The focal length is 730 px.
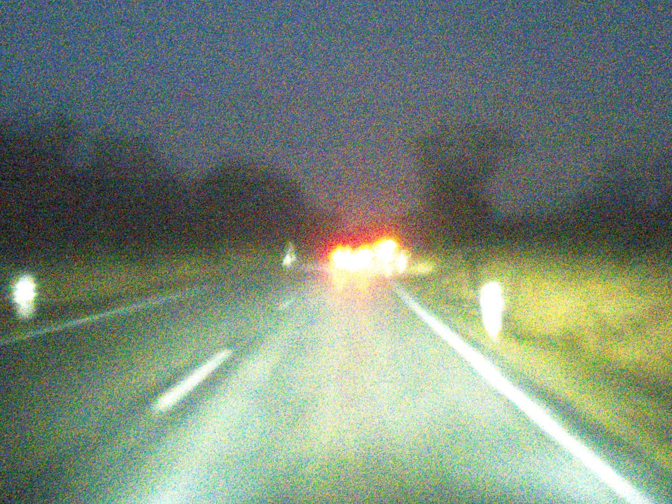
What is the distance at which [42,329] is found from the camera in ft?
44.4

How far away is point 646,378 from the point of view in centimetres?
996

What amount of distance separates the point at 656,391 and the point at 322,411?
4.21m

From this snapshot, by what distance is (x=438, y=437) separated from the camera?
6091 mm

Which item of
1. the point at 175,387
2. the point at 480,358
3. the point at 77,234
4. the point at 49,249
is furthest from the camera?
the point at 77,234

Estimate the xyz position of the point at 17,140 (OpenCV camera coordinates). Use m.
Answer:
(-11.58, -3.85, 27.05)

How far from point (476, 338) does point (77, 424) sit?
8.87m

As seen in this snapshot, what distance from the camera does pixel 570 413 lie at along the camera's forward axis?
689 cm

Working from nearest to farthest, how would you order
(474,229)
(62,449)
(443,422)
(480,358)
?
1. (62,449)
2. (443,422)
3. (480,358)
4. (474,229)

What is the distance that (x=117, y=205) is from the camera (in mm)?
36813

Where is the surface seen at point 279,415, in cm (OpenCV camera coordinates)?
(-53, 145, 684)

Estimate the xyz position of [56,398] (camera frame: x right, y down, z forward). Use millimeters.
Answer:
(-2876, 1441, 7679)

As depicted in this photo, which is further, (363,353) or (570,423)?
(363,353)

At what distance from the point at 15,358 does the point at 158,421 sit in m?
4.56

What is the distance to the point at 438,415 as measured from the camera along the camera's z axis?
22.3 feet

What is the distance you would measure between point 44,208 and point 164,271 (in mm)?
10040

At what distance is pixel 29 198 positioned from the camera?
26.3 meters

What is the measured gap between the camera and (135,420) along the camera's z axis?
654 centimetres

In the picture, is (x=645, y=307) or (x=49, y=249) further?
(x=49, y=249)

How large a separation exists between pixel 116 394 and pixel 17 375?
6.24 ft

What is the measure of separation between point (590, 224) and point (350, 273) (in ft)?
61.7

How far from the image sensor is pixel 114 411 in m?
6.93

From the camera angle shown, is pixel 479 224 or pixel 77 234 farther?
pixel 479 224
